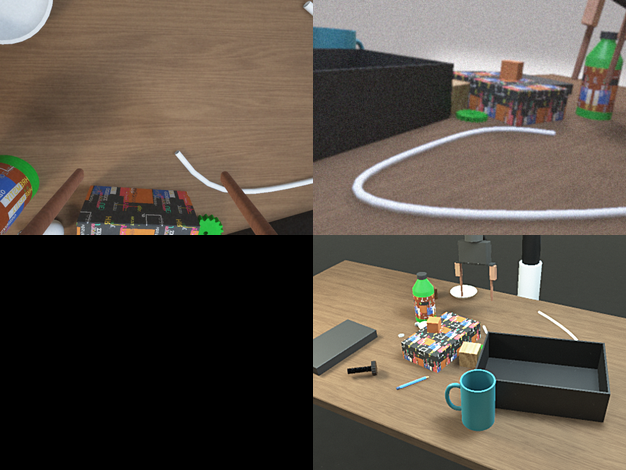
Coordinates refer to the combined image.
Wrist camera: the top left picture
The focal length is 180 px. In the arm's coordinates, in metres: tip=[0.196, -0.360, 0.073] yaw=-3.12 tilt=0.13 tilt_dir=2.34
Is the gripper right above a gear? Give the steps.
Gear: pixel (209, 225)
Spot straight below the gripper: (147, 133)
Offset right in the image ≈ 0.085 m
Offset up in the image ≈ -0.131 m
Image right, in the arm's axes = (cos(yaw), sin(yaw)) = (cos(-3.12), sin(-3.12)) = (-1.000, -0.022)
Image up, in the arm's axes = (-sin(yaw), cos(yaw)) = (0.022, -1.000)
Move = offset right × image right + offset up × image up = 0.085 × (-1.000, -0.022) + (-0.131) × (0.022, -1.000) = (-0.088, 0.129) m
Target = tip + move = (0.196, -0.360) + (-0.088, 0.129) = (0.108, -0.231) m
Distance to move = √((-0.088)² + 0.129²) = 0.156 m
Lined up (within 0.02 m)? 0.156 ≥ 0.02, so no
